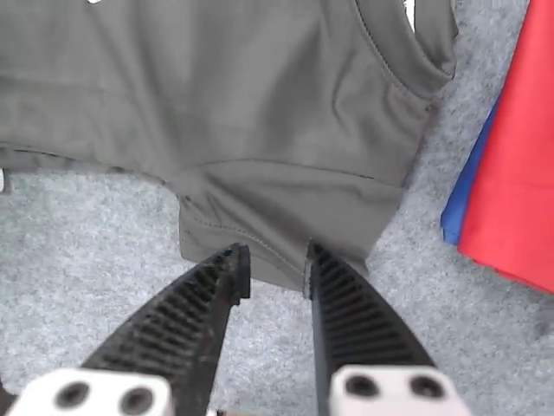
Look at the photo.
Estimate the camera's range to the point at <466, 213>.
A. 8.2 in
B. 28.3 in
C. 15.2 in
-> A. 8.2 in
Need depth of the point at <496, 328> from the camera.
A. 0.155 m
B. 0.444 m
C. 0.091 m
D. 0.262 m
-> D. 0.262 m
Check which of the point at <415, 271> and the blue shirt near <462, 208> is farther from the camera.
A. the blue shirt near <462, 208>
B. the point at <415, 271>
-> B. the point at <415, 271>
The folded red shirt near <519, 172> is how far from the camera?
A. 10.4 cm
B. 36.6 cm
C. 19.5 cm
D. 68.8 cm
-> C. 19.5 cm
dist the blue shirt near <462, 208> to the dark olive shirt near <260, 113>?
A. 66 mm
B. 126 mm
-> B. 126 mm
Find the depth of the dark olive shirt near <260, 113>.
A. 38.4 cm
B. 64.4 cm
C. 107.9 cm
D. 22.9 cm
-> D. 22.9 cm
